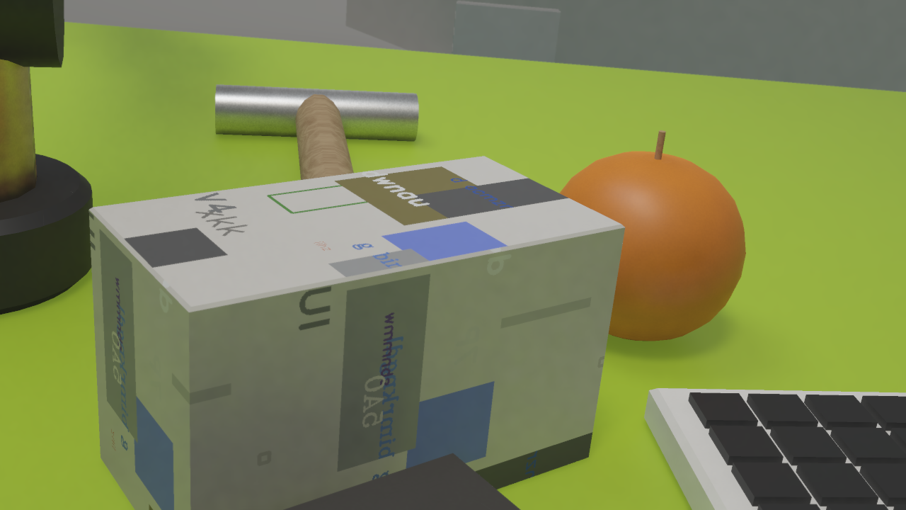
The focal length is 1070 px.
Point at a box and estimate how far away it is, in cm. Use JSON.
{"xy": [347, 333], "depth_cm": 25.1}
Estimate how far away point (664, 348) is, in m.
0.40
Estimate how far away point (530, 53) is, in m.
2.98
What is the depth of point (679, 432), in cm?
31.7
